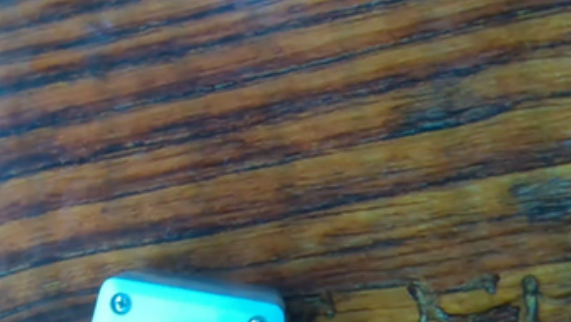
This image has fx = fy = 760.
> what depth is the surface at 260,24 at
In centimeters, please. A rough figure will do.
About 37 cm
> what depth is the surface at 110,92 at
In centimeters, please. A rough figure will do.
About 37 cm
> what depth is the surface at 349,121 at
In centimeters, please. A rough figure will do.
About 37 cm
> what depth is the surface at 97,5 at
In centimeters, please. A rough figure will do.
About 37 cm
> what depth is the surface at 541,38 at
In centimeters, please. A rough figure will do.
About 37 cm
